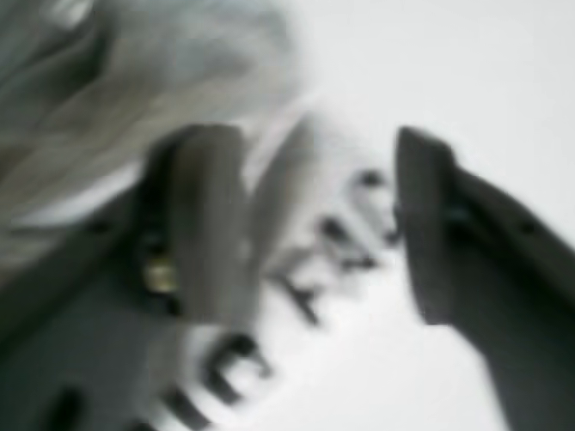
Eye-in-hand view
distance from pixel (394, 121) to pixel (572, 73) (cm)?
9.5 cm
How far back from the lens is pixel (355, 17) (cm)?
23.5 cm
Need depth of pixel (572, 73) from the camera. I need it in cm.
22.3 cm
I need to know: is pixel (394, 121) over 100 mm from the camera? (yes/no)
yes
